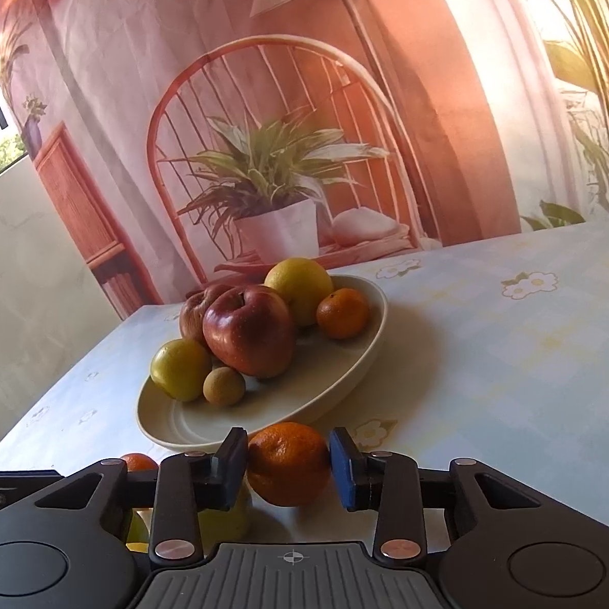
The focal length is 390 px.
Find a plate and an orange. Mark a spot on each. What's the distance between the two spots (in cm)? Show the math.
Plate: pixel (325, 369), depth: about 24.7 cm
Orange: pixel (287, 462), depth: about 12.7 cm
Difference across the image: about 3.4 cm
Depth difference = 24.7 - 12.7 = 12.0 cm
Straight-line distance = sqrt(difference across the image^2 + depth difference^2) = sqrt(3.4^2 + 12.0^2) = 12.5 cm
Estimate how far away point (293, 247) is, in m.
0.539
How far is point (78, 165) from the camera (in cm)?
59.6
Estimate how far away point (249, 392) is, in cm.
26.2
